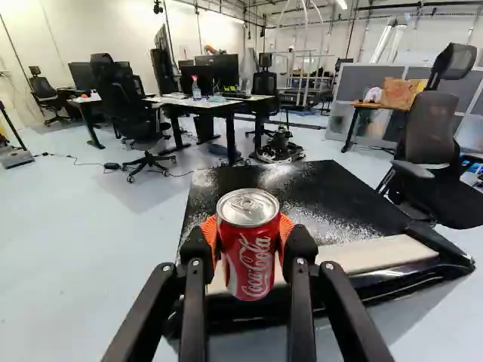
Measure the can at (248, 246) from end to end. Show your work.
Real size ≈ 11.4 cm
Edges: (248, 188), (248, 300)
Size in pixels = 300 - 188 = 112 px
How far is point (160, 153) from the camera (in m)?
2.76
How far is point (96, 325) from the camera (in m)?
0.87
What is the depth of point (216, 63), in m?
2.09
